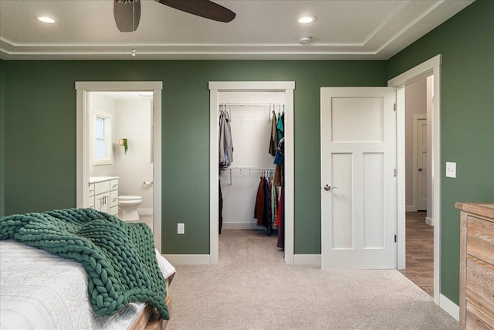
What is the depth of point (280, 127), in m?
4.859
